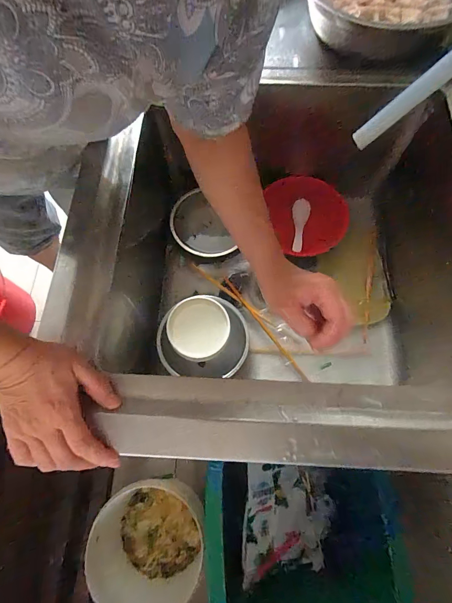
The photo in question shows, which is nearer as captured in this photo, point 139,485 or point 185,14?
point 185,14

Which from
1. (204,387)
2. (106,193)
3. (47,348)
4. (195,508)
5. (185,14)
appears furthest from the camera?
(195,508)

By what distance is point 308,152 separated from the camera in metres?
0.66

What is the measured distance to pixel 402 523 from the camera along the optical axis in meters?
0.63

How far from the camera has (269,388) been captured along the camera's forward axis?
1.127 ft

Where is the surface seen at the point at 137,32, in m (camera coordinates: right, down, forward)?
(-0.055, -0.168, 0.202)

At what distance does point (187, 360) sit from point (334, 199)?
17.57 inches

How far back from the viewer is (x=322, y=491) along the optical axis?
750 mm

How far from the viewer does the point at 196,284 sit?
0.67 meters

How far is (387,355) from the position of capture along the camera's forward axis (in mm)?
604

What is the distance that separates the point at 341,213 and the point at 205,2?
0.53 m

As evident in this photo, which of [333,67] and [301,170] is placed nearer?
[333,67]

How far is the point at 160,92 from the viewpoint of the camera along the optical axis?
263 millimetres

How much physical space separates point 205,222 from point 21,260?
3.131 ft

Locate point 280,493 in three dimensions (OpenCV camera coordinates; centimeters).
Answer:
(12.2, 42.9, 72.1)

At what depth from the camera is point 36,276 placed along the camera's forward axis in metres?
1.28

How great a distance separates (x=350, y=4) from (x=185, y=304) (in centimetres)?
56.4

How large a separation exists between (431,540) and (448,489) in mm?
102

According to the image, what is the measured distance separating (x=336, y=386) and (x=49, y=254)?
93.3 centimetres

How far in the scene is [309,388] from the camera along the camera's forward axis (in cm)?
34.3

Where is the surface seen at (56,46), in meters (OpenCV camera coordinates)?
(-0.101, -0.153, 0.194)

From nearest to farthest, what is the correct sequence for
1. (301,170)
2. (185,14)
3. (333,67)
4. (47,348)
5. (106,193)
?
(185,14), (47,348), (106,193), (333,67), (301,170)

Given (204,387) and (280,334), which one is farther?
(280,334)
